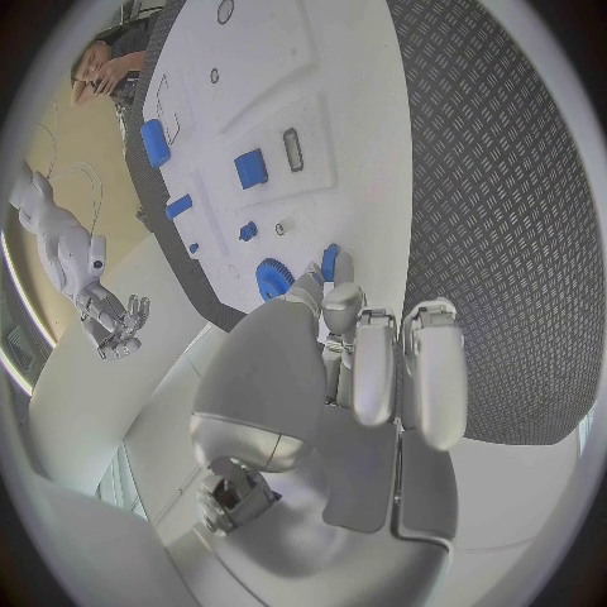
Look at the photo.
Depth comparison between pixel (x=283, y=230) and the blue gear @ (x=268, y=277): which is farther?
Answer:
Of pixel (x=283, y=230) and the blue gear @ (x=268, y=277), the one with the larger depth is the blue gear @ (x=268, y=277).
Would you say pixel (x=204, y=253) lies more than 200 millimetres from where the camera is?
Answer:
yes
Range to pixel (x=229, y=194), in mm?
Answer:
Pixel (x=229, y=194) has a depth from the camera of 160 millimetres.
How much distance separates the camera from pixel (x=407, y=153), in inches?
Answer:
The camera is separated from pixel (x=407, y=153) by 2.9 inches.
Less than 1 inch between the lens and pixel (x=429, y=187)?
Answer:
no
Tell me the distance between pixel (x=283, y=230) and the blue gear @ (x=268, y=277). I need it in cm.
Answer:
As the crow flies, pixel (x=283, y=230) to the blue gear @ (x=268, y=277) is 5.2 centimetres.
